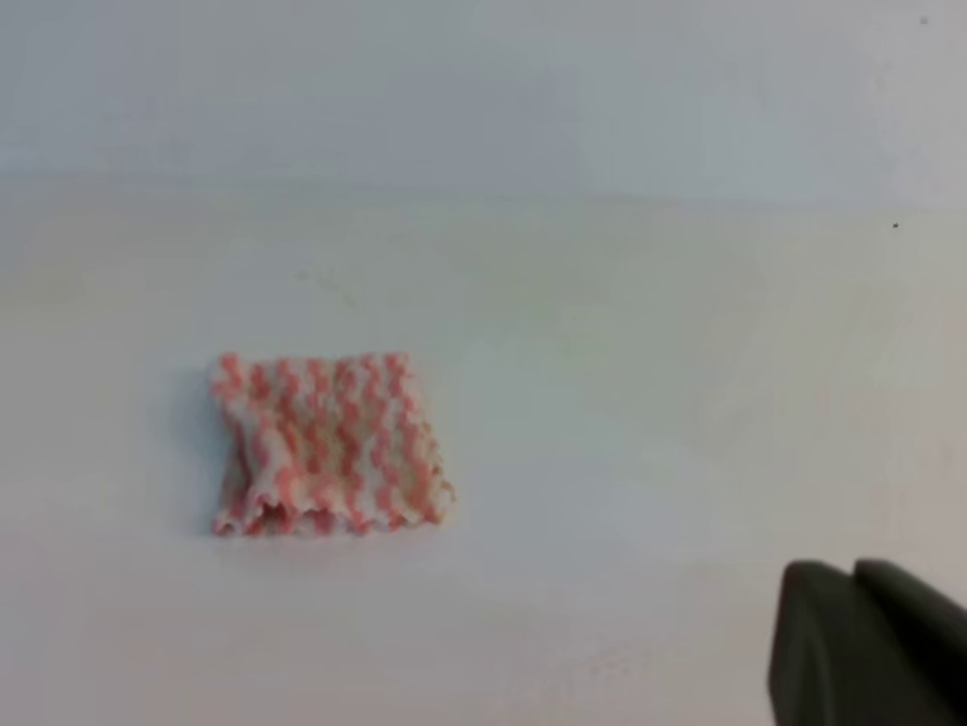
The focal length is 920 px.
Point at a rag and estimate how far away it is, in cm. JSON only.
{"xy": [328, 445], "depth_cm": 40.2}
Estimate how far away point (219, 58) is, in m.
0.558
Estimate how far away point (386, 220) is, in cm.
57.1
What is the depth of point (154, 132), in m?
0.585
